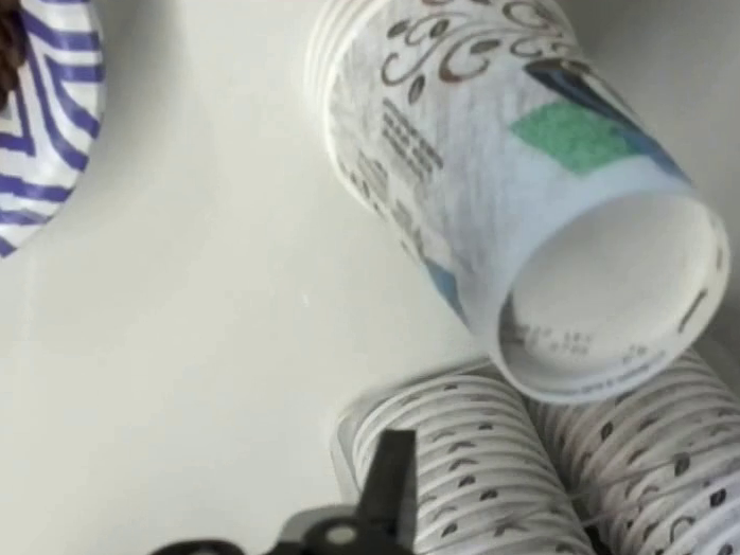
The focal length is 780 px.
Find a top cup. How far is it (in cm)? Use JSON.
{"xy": [492, 147], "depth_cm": 17.7}
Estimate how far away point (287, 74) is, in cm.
25.5
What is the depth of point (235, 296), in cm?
30.4
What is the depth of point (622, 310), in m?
0.191
